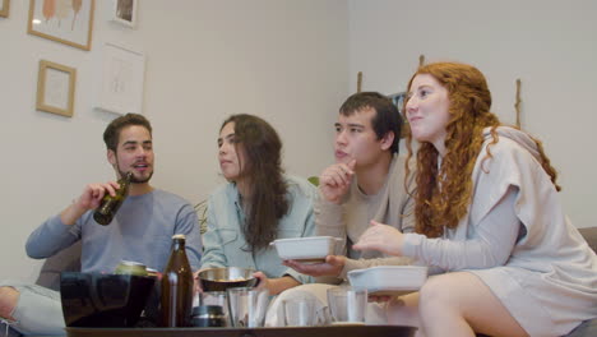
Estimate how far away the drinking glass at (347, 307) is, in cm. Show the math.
Opposite edges: (327, 301), (367, 301)
True size ≈ 7.5 cm
Size in pixels = 367 - 327 = 40 px
Focal length ≈ 610 px
Depth = focal length · true size / size in pixels = 610 · 7.5 / 40 = 114.4 cm
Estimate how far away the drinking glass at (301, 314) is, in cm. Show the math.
Opposite edges: (283, 313), (316, 313)
True size ≈ 6.0 cm
Size in pixels = 316 - 283 = 33 px
Depth = focal length · true size / size in pixels = 610 · 6.0 / 33 = 110.9 cm
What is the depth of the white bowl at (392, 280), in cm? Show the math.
Opposite edges: (348, 280), (426, 279)
True size ≈ 18.0 cm
Size in pixels = √((426 - 348)² + (280 - 279)²) = 78 px
Depth = focal length · true size / size in pixels = 610 · 18.0 / 78 = 140.8 cm
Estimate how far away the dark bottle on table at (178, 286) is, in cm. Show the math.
Opposite edges: (176, 234), (176, 327)
True size ≈ 19.6 cm
Size in pixels = 327 - 234 = 93 px
Depth = focal length · true size / size in pixels = 610 · 19.6 / 93 = 128.6 cm
